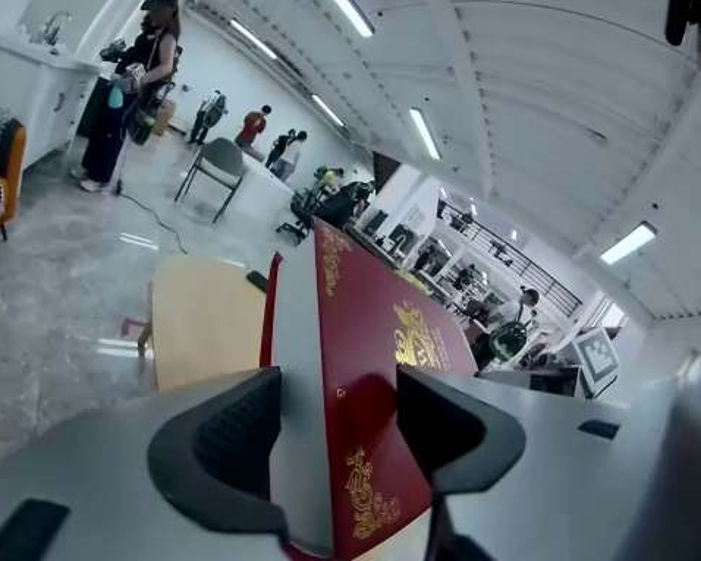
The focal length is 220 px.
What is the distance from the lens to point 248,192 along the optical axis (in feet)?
8.177

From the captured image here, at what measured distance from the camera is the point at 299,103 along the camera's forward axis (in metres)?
4.149

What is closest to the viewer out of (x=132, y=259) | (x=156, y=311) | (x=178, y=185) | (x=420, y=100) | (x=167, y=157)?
(x=156, y=311)

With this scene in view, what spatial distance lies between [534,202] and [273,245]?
4.030m

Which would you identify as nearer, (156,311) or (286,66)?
(156,311)

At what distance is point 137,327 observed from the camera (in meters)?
0.702

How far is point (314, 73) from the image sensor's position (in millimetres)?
3528

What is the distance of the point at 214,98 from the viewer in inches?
120.65

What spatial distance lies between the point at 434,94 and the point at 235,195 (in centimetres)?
302.6

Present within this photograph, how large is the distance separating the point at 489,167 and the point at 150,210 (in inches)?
170.30

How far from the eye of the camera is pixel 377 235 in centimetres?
513.2

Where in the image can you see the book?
(374, 366)

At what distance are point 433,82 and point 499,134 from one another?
108.9 cm

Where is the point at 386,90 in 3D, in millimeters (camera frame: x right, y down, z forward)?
(660, -3206, 2974)

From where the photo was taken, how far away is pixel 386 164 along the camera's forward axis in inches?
215.54

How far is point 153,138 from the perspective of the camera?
235.9 cm

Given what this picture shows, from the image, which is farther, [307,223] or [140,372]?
[307,223]

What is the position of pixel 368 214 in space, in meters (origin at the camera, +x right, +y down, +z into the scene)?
(0.483, -1.695, 5.525)
